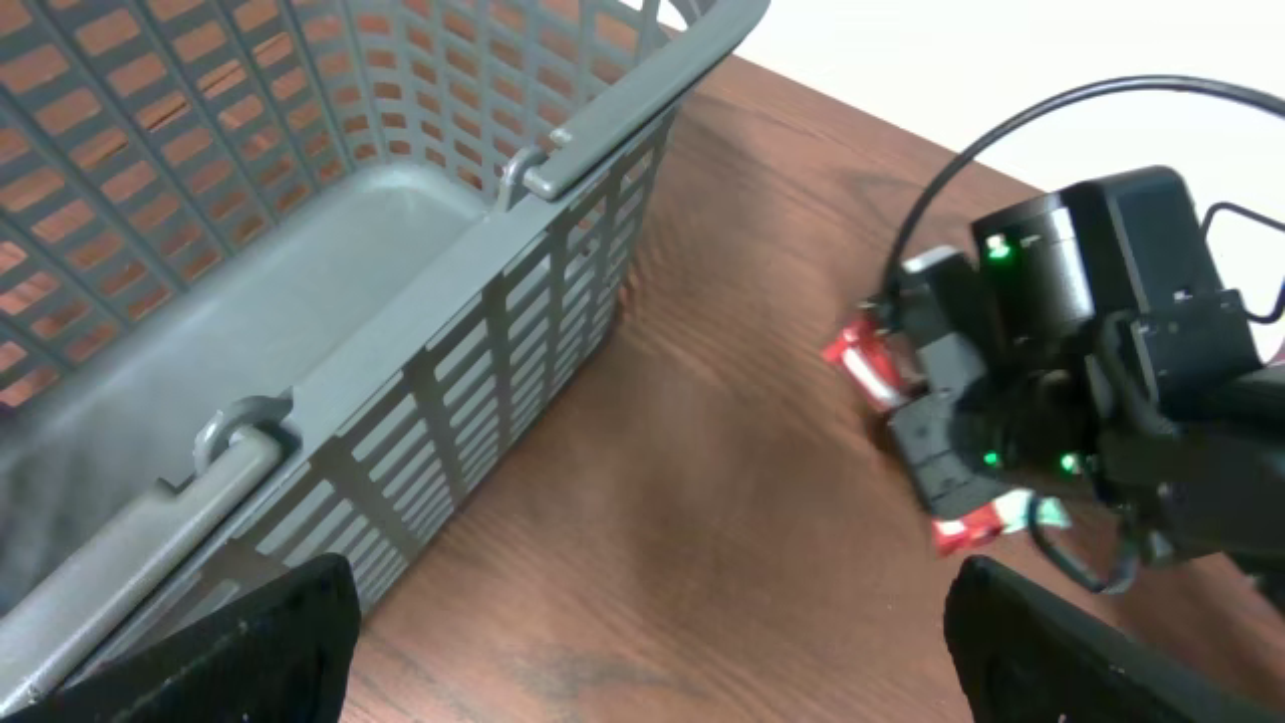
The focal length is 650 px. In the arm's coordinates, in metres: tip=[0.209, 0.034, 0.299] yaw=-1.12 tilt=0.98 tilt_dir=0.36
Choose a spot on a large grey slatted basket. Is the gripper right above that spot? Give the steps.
Large grey slatted basket: at (251, 430)
Spot straight below the gripper: (574, 693)
Offset right in the image ≈ -0.081 m
Offset up in the image ≈ 0.038 m
Image right, in the arm's axes = (cos(yaw), sin(yaw)) = (cos(-1.12), sin(-1.12)) = (0.436, -0.900)
Image up, in the arm's axes = (-sin(yaw), cos(yaw)) = (0.900, 0.436)
Move = offset right × image right + offset up × image up = -0.081 × (0.436, -0.900) + 0.038 × (0.900, 0.436) = (-0.001, 0.089) m
Goal = tip + move = (0.209, 0.034) + (-0.001, 0.089) = (0.208, 0.123) m
Length of the move = √((-0.001)² + 0.089²) = 0.089 m
Lined up (within 0.02 m)? 0.089 ≥ 0.02, so no
